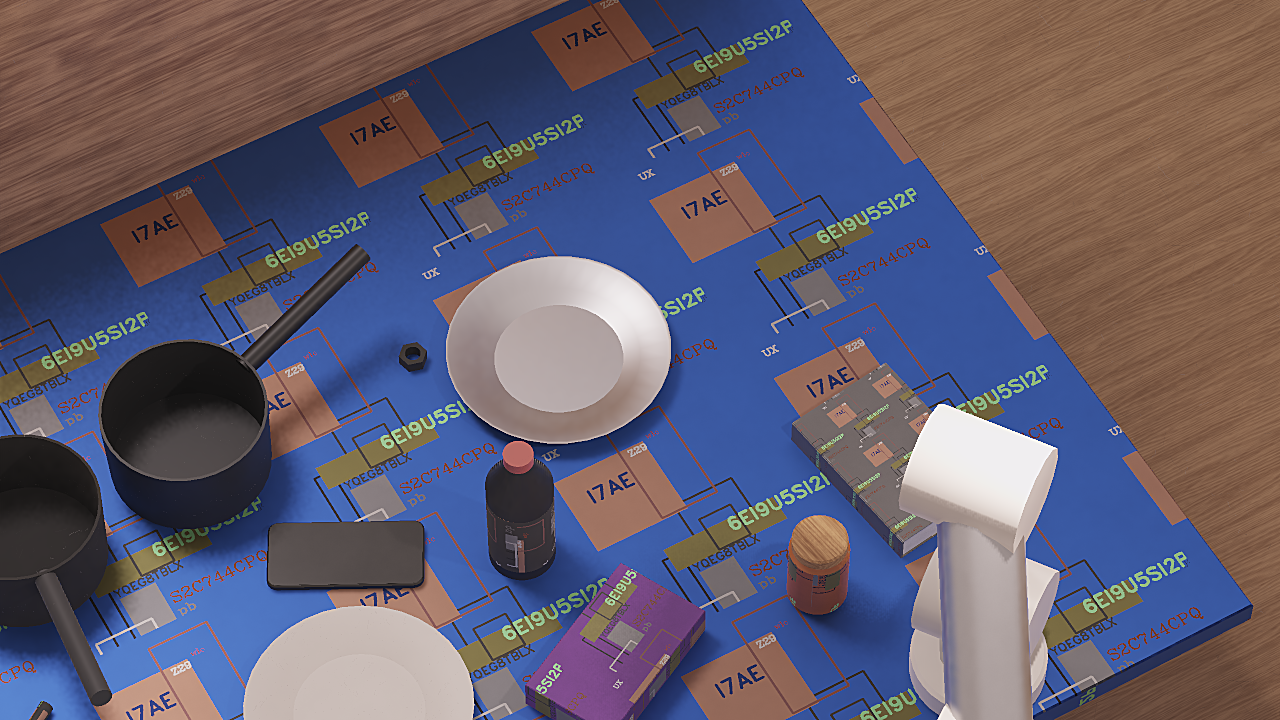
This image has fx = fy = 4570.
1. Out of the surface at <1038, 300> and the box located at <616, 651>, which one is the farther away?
That would be the surface at <1038, 300>.
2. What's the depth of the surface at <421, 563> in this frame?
About 457 centimetres from the camera.
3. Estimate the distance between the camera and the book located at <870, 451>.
About 462 centimetres from the camera.
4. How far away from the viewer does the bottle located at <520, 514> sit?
447 centimetres.
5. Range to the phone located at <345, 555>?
It's 458 centimetres away.
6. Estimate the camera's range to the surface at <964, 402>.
469 centimetres, roughly.
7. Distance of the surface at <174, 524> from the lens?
I'd say 460 centimetres.
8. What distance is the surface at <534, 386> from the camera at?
Its depth is about 470 centimetres.
